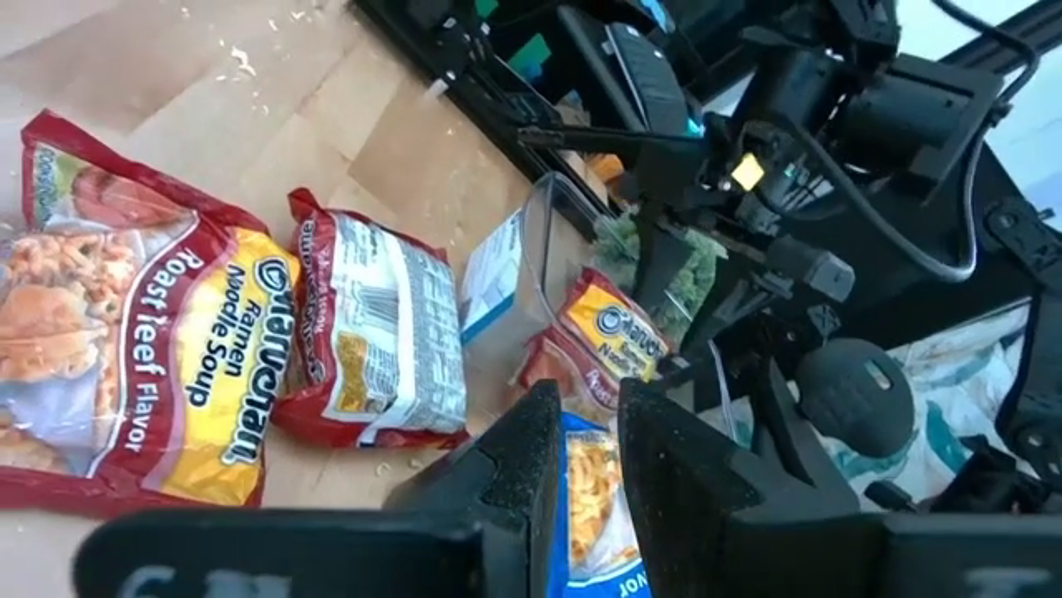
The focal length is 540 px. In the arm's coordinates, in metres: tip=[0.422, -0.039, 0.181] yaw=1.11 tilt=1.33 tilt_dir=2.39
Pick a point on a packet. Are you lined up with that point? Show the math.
Packet: at (377, 392)
Going straight down, the gripper lands: below the image
Error right in the image ≈ 0.030 m
Error up in the image ≈ 0.092 m
Image right, in the arm's axes = (cos(yaw), sin(yaw)) = (cos(1.11), sin(1.11)) = (0.445, 0.896)
Image up, in the arm's axes = (-sin(yaw), cos(yaw)) = (-0.896, 0.445)
Move = error right × image right + error up × image up = 0.030 × (0.445, 0.896) + 0.092 × (-0.896, 0.445) = (-0.069, 0.068) m
Target = tip + move = (0.422, -0.039) + (-0.069, 0.068) = (0.353, 0.029) m
Distance to move = √((-0.069)² + 0.068²) = 0.097 m
Lined up (within 0.02 m)? 0.097 ≥ 0.02, so no
